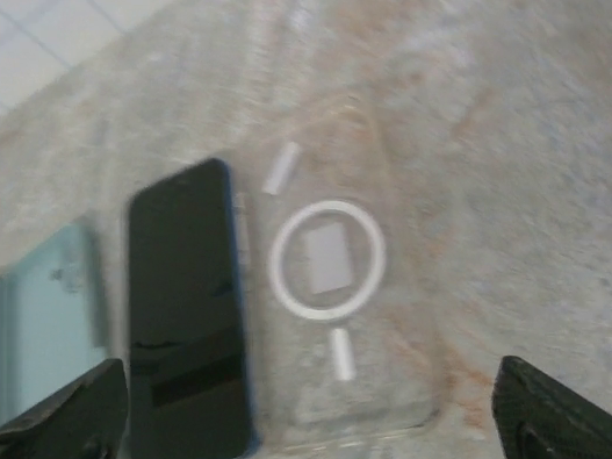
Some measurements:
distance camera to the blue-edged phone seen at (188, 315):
218 mm
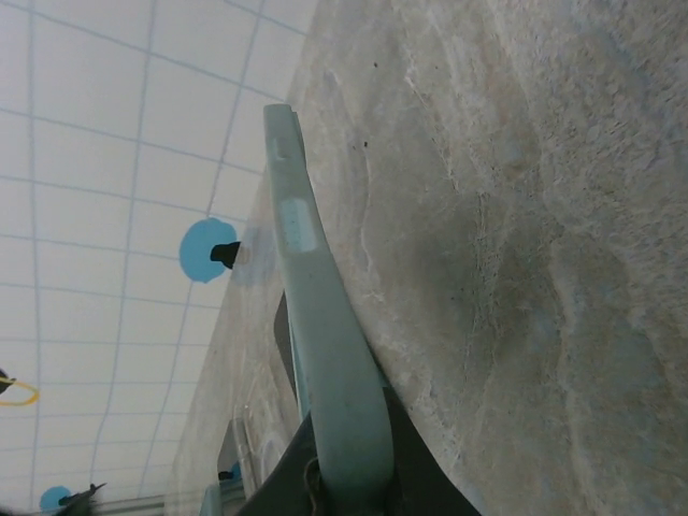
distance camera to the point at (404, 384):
177 mm
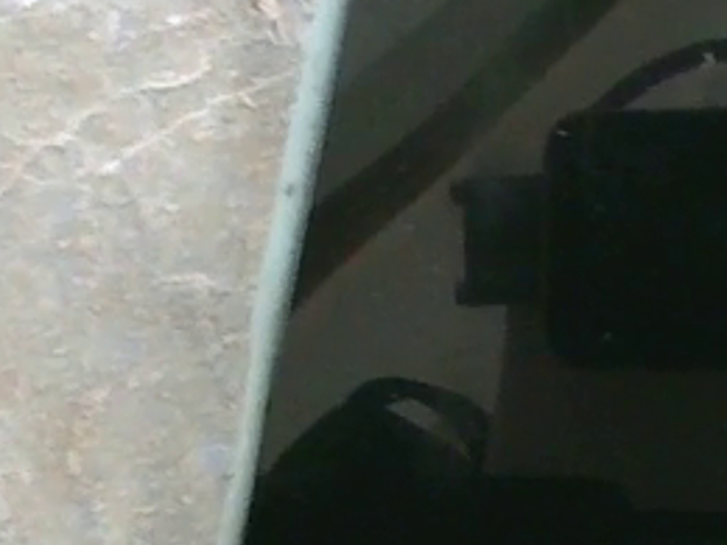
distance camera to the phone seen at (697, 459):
89 mm
